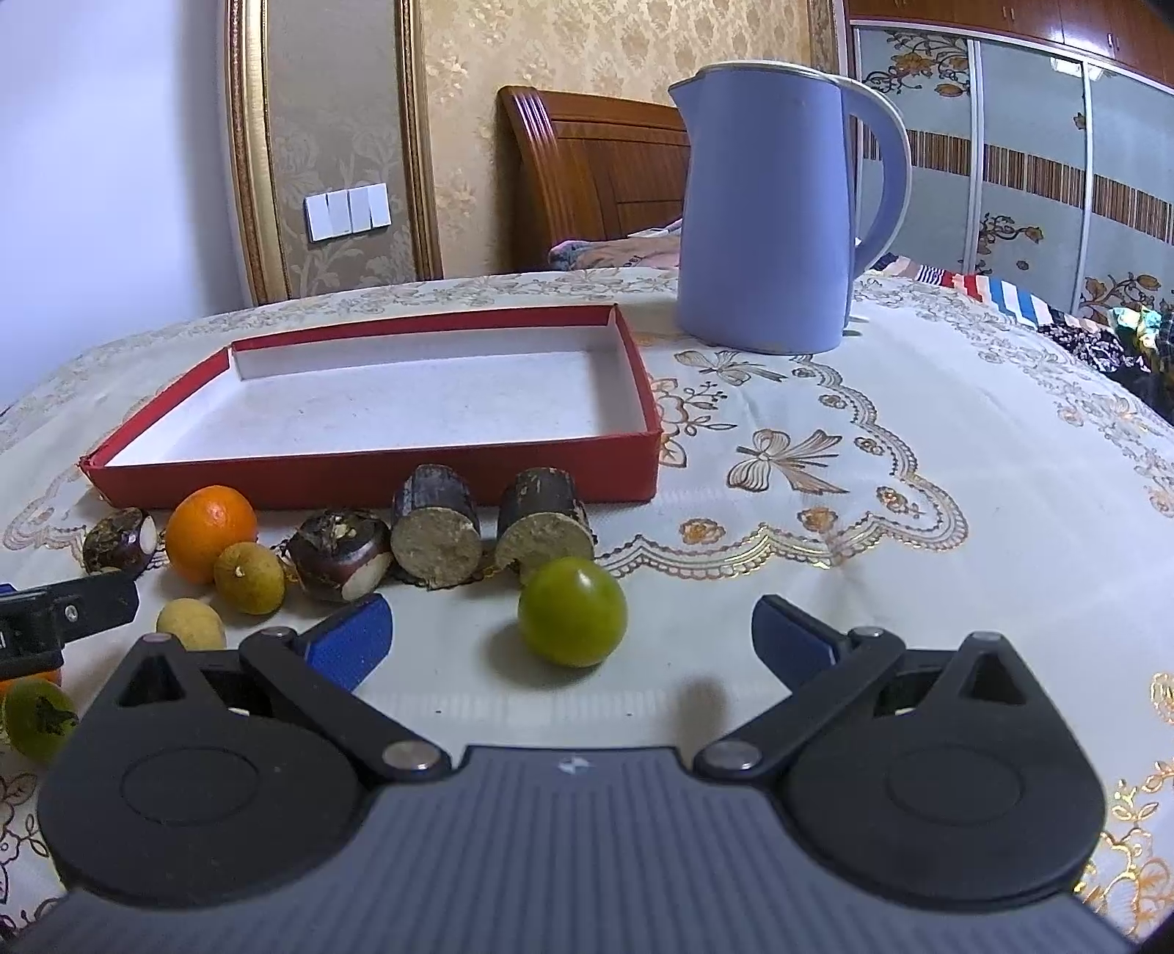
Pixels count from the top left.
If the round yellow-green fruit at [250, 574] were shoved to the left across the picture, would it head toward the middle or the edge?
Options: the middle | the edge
the edge

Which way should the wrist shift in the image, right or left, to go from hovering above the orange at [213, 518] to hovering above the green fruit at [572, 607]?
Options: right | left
right

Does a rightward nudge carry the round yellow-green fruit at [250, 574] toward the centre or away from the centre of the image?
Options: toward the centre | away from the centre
toward the centre

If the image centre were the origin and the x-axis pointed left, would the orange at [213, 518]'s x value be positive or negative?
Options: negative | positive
positive

